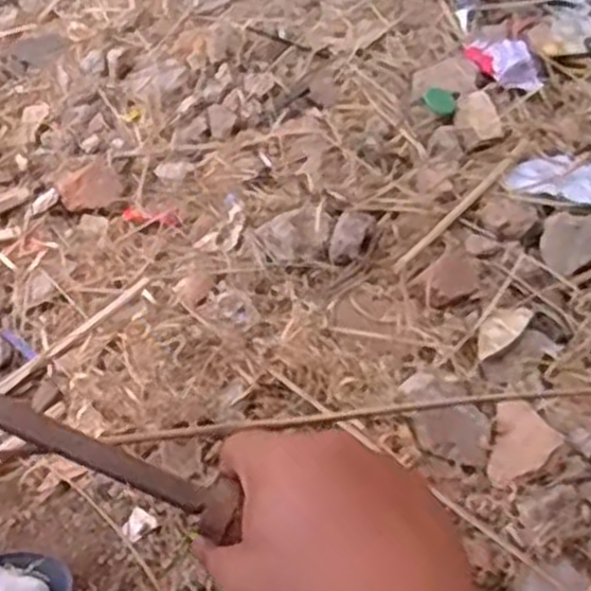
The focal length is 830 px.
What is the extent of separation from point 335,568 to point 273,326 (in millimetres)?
607

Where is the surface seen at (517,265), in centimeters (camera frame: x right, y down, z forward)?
(24.4, -3.1, 97.6)

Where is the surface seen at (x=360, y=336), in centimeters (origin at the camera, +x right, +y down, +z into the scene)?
(6.7, 4.5, 90.1)

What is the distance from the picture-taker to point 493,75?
3.711ft

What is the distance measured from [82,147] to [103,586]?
1.867ft

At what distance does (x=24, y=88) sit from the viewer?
1131 millimetres

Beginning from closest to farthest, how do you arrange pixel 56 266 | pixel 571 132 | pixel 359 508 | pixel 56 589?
1. pixel 359 508
2. pixel 56 589
3. pixel 56 266
4. pixel 571 132

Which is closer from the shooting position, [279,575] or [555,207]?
[279,575]

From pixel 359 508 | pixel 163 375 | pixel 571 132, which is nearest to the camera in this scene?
pixel 359 508

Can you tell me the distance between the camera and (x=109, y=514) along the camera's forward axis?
2.585ft

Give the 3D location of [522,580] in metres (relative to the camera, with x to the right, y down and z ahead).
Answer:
(0.200, 0.256, 0.754)

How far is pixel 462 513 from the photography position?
803mm

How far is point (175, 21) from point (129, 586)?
0.783 metres

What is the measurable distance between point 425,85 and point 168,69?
0.341 metres

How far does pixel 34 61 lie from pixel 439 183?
580mm

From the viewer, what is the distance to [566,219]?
0.989 metres

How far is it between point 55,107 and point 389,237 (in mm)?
480

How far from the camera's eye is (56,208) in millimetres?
1006

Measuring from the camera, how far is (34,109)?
1.096 meters

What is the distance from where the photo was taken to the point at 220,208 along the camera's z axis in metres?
1.006

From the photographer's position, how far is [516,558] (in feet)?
2.519

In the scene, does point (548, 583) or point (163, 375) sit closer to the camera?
point (548, 583)

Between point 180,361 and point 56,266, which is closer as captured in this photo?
point 180,361
